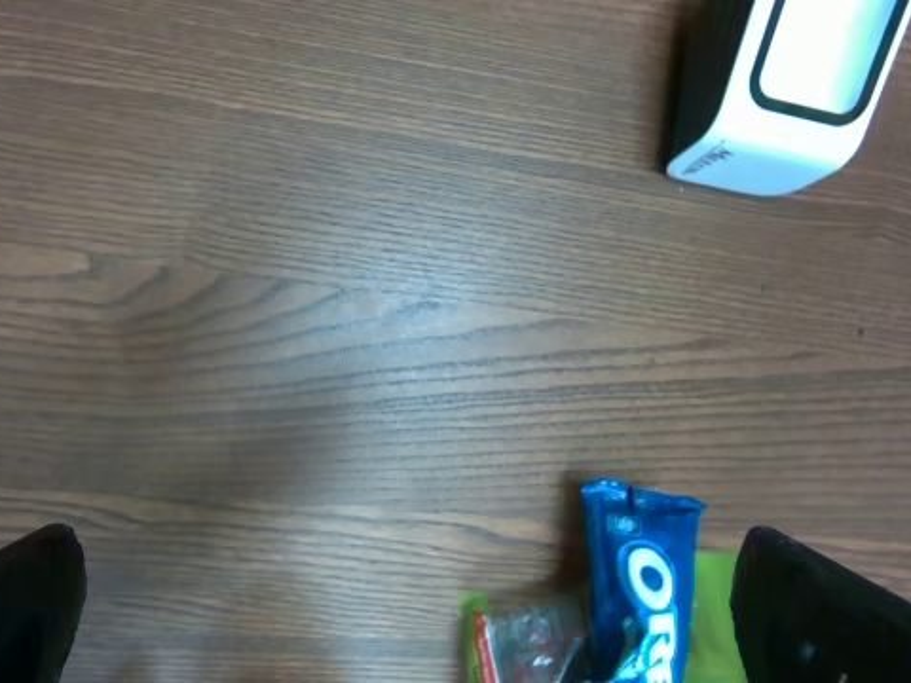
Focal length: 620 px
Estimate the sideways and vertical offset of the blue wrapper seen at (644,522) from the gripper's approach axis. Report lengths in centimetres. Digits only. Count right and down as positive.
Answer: [13.3, 16.2]
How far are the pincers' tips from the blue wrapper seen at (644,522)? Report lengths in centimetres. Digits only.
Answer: 28.1
